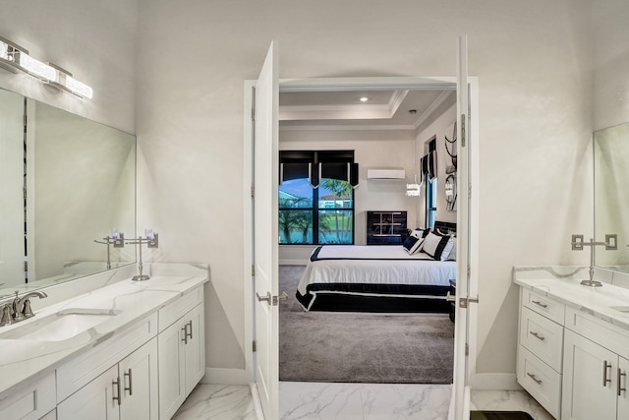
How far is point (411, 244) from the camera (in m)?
5.137
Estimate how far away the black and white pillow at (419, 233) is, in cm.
540.6
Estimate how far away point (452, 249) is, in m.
4.301
